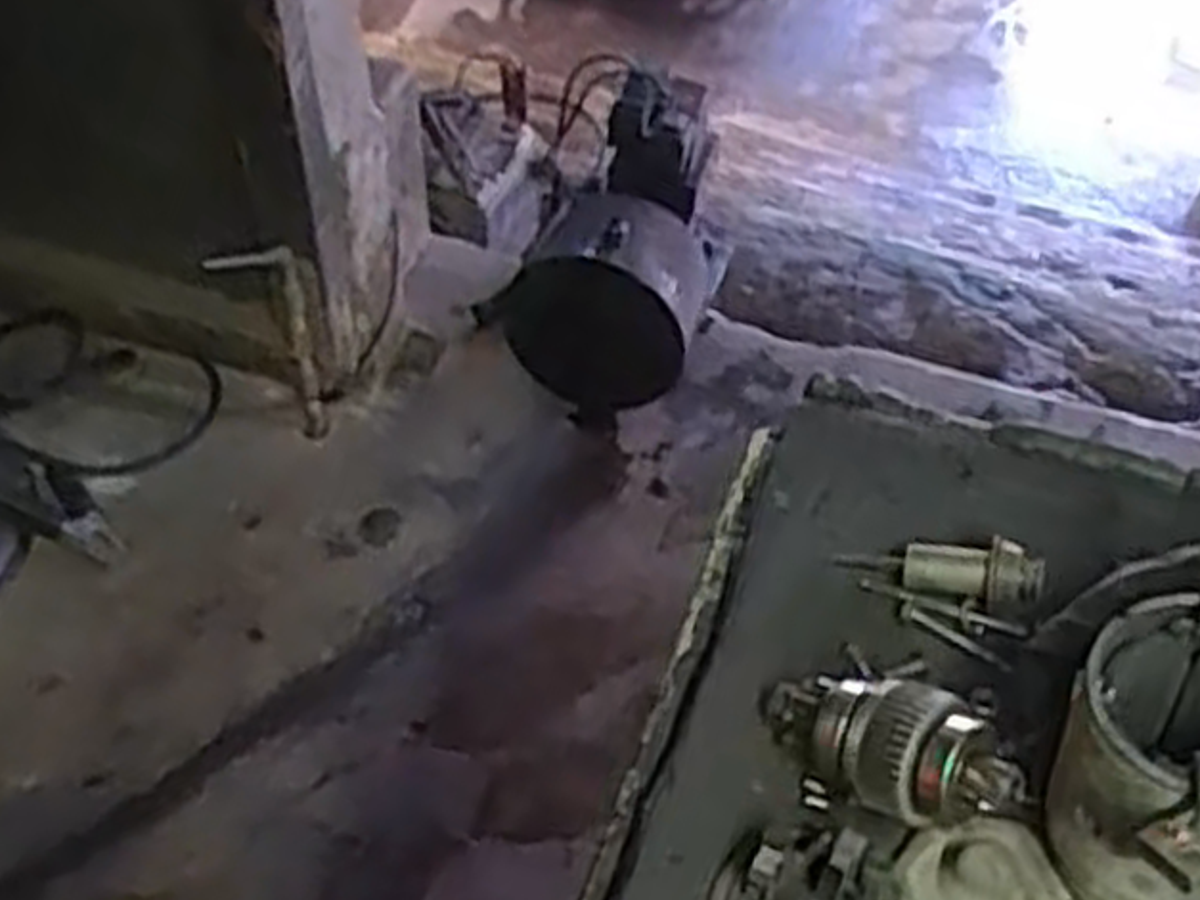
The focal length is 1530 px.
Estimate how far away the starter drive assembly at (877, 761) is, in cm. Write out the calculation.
Opposite edges: (765, 697), (1026, 800)
True size ≈ 11.2 cm
Size in pixels = √((1026 - 765)² + (800 - 697)²) = 281 px
Depth = focal length × true size / size in pixels = 1530 × 11.2 / 281 = 61.0 cm
